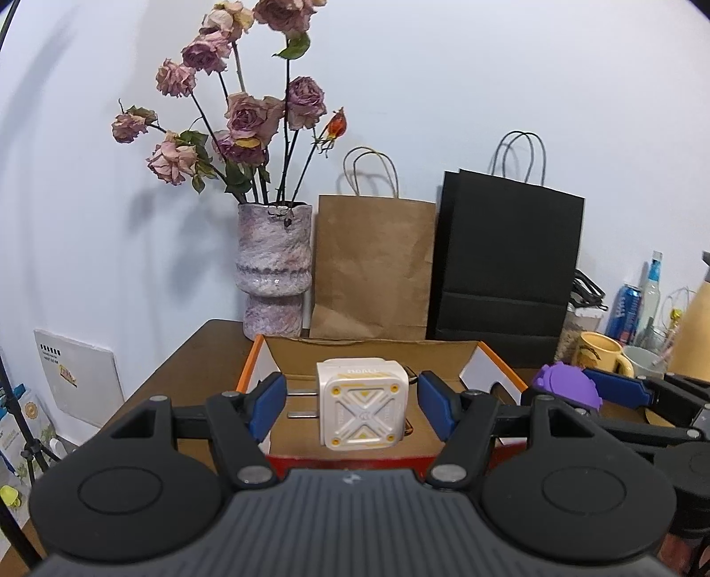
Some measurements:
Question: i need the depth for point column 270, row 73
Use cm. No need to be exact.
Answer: 52 centimetres or so.

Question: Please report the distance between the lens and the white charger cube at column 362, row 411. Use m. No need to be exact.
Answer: 0.14 metres from the camera.

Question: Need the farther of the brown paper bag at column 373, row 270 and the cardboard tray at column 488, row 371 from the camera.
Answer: I'd go with the brown paper bag.

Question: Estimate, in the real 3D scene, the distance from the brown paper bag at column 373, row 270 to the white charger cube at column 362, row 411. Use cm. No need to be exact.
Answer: They're about 44 centimetres apart.

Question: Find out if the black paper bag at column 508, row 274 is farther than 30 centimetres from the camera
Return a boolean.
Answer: true

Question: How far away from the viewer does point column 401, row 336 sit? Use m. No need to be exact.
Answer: Roughly 0.58 metres.

